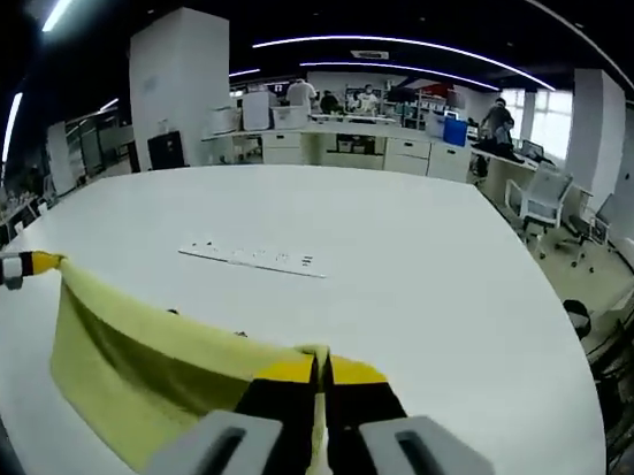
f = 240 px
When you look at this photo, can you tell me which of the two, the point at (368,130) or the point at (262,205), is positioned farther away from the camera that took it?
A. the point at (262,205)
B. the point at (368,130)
B
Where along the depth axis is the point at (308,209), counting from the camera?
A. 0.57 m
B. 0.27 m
A
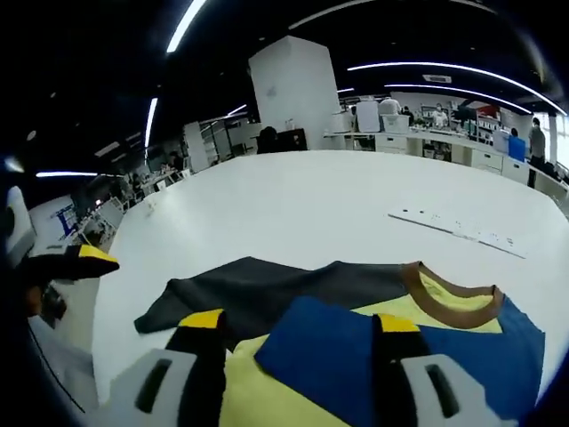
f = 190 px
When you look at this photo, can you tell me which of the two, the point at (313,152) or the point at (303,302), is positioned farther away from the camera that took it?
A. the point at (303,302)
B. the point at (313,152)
B
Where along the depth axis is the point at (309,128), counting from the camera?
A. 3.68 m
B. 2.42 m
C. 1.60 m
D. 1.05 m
B
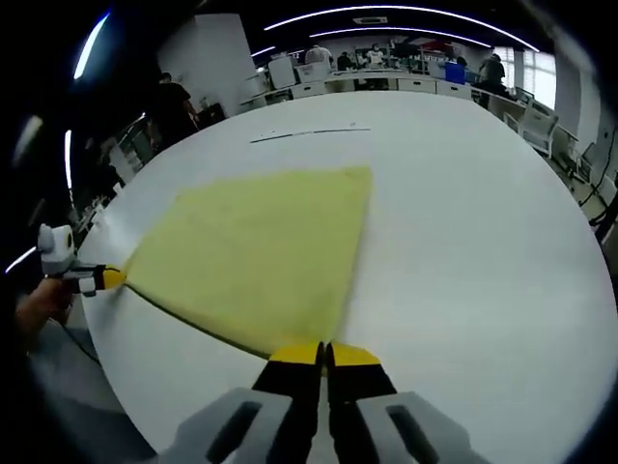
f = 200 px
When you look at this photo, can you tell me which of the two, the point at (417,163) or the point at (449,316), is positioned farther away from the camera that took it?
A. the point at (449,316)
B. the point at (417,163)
B
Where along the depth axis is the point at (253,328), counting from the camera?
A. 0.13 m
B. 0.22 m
A
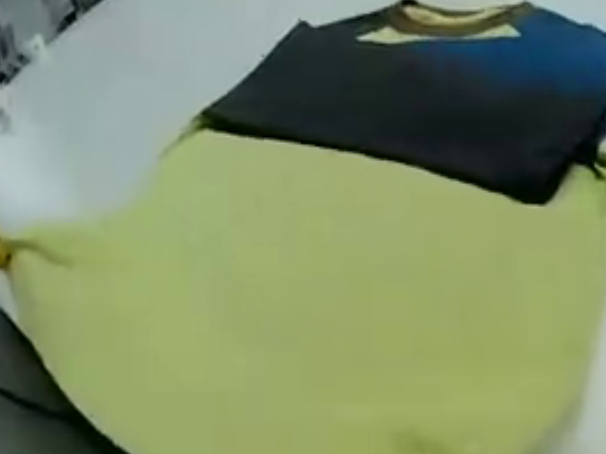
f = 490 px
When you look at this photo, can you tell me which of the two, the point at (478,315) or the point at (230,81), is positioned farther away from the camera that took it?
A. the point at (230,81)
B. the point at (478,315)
A
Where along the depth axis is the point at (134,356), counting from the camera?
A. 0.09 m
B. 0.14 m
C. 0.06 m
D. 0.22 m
D
